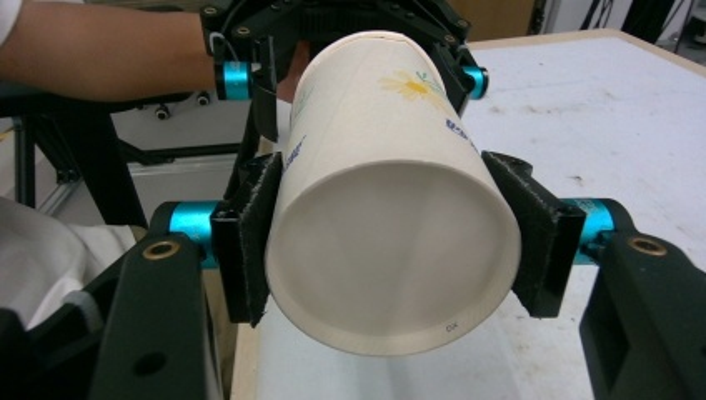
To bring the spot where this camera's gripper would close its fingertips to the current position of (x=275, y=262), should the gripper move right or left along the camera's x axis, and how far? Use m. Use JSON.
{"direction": "left", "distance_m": 0.025}

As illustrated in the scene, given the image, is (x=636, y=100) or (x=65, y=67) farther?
(x=636, y=100)

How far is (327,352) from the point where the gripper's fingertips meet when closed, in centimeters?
12.2

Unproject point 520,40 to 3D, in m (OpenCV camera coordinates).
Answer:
(0.258, -0.244, 0.549)

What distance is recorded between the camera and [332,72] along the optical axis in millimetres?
107

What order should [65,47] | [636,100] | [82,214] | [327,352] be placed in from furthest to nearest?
[82,214] > [636,100] > [65,47] > [327,352]

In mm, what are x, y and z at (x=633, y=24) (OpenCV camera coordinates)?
(922, -577, 1173)

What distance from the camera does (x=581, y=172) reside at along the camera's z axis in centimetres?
30.6

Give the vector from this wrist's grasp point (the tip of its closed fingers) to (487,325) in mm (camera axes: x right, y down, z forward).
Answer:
(69, 64, 97)

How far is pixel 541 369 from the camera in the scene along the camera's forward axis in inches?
7.42

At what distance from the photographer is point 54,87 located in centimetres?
31.8

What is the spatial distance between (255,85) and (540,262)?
0.369 feet

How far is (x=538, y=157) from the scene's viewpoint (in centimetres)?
32.7

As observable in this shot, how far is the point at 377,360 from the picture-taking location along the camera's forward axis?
0.649 feet

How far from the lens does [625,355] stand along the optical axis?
0.07 m

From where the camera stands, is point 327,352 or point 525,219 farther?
point 327,352

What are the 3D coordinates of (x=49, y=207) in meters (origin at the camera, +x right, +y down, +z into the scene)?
(-1.150, 0.026, 1.362)

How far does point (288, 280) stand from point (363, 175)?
0.101ft

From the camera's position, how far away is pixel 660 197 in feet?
0.91

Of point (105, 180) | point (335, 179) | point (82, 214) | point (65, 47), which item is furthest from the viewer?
point (82, 214)

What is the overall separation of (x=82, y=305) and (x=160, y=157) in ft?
5.47

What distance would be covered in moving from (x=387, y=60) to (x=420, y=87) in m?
0.02

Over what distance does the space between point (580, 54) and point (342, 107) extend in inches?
21.63

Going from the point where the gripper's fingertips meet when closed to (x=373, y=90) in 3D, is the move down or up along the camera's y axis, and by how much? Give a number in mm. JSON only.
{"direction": "up", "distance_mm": 36}

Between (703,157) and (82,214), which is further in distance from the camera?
(82,214)

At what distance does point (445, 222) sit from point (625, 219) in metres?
0.04

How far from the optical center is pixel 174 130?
70.21 inches
